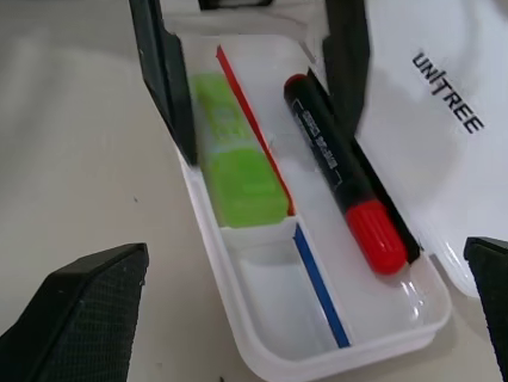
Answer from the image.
how wide would u say the red marker at (367, 220) is
a: 1.6 centimetres
b: 2.8 centimetres
Answer: a
Planning a pinch grasp on the green marker at (246, 192): how wide is it?
a: 1.5 centimetres
b: 9.2 centimetres
c: 2.7 centimetres
d: 5.0 centimetres
Answer: c
